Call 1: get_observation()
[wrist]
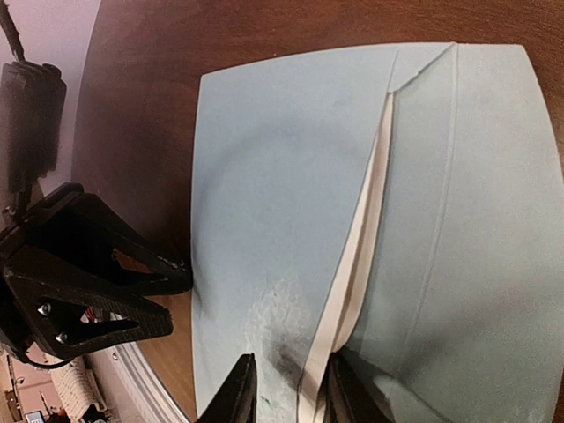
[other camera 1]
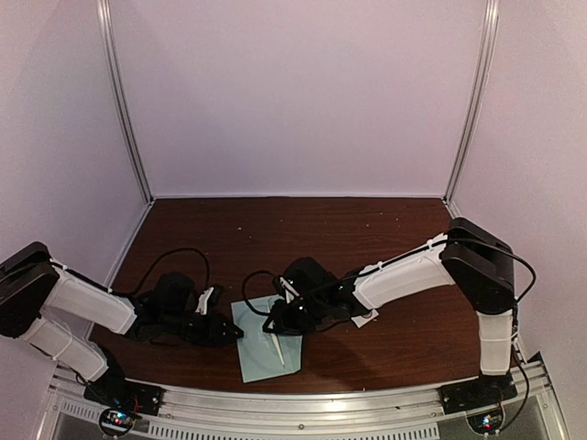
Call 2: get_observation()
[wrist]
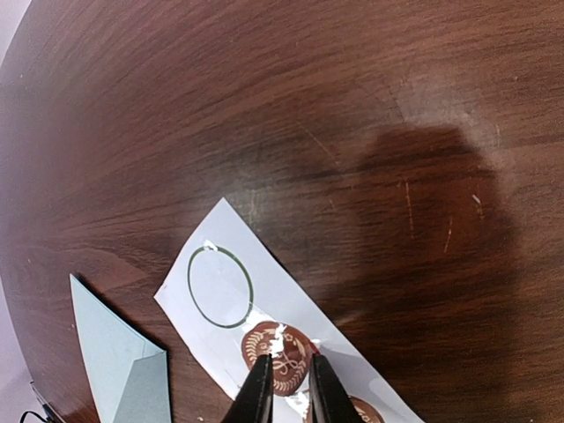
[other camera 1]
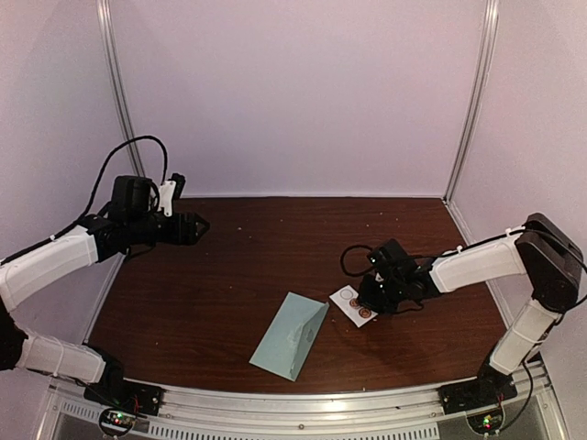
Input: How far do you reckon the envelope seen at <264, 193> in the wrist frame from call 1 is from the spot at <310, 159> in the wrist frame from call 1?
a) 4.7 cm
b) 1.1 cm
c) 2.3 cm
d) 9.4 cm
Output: c
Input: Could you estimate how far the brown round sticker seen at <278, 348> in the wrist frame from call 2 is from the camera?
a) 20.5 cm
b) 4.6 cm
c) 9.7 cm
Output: c
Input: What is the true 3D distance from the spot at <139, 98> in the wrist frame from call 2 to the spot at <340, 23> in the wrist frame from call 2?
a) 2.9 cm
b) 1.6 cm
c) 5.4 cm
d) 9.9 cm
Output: d
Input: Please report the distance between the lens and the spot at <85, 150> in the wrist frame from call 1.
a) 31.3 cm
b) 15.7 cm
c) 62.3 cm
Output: a
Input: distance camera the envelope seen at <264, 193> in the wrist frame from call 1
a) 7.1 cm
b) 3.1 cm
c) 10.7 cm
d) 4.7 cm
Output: c
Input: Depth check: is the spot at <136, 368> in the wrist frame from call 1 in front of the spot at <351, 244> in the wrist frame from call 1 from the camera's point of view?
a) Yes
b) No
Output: b
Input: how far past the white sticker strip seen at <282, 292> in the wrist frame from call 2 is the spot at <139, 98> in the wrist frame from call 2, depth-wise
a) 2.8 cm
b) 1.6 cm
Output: a
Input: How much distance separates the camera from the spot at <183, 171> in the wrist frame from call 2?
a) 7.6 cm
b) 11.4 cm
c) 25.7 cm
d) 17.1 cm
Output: b
